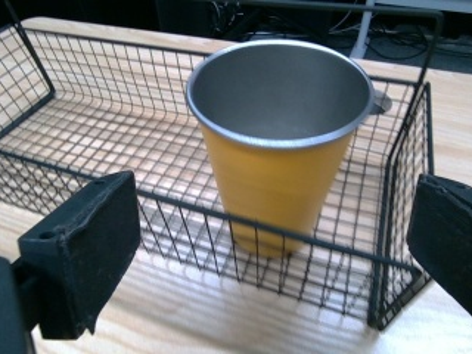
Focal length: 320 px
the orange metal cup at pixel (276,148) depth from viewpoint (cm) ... 12.2
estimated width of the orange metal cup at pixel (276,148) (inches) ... 3.2
